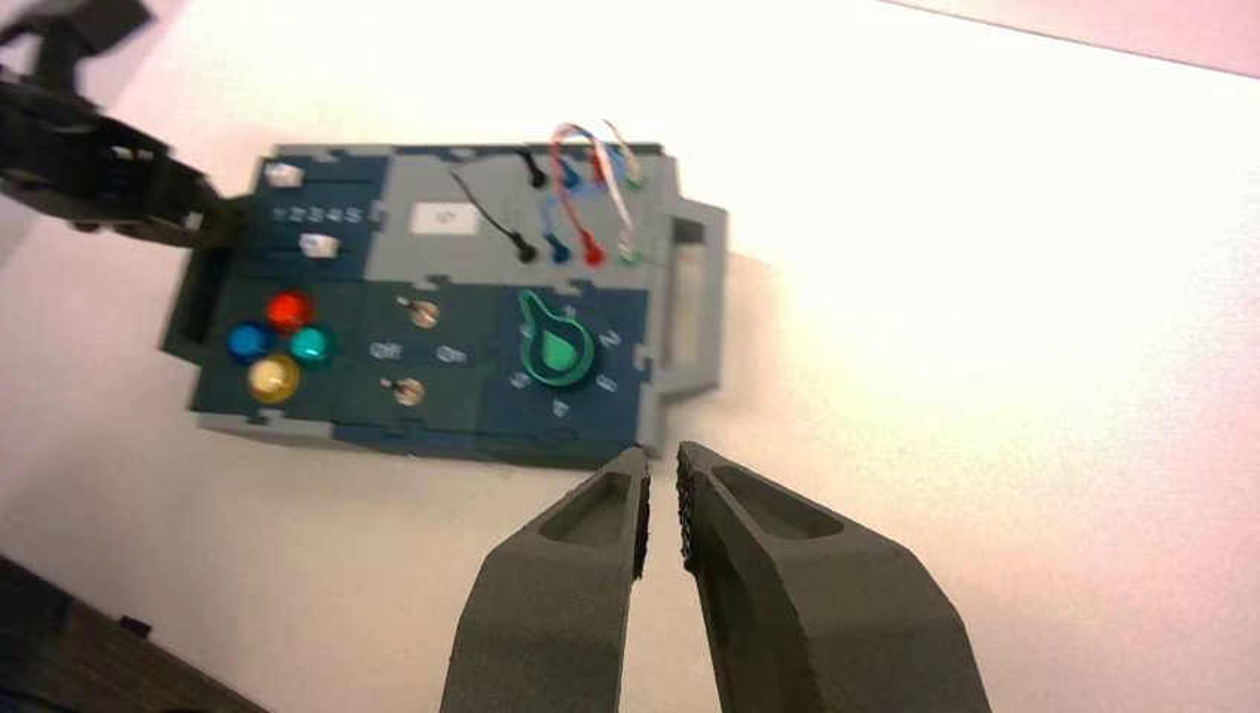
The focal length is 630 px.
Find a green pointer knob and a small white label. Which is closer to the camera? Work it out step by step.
Green pointer knob: at (557, 349), depth ≈ 38.2 cm
Small white label: at (439, 219), depth ≈ 43.3 cm
Depths: 38.2 < 43.3
Closer to the camera: green pointer knob
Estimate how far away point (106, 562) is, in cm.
49.0
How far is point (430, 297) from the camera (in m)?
0.415
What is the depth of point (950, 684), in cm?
7.0
